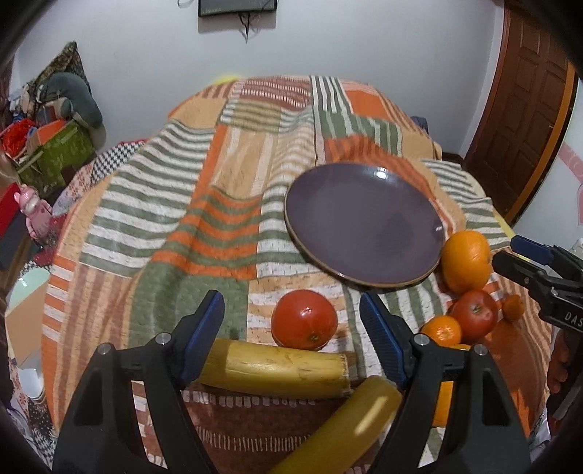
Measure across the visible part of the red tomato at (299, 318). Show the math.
True span: about 4.6 cm
Edges: (271, 315), (338, 323)
Apparent span = sqrt((338 - 271)^2 + (323 - 315)^2) = 67 px
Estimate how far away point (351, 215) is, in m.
0.254
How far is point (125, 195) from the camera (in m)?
0.221
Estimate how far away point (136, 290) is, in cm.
15.4
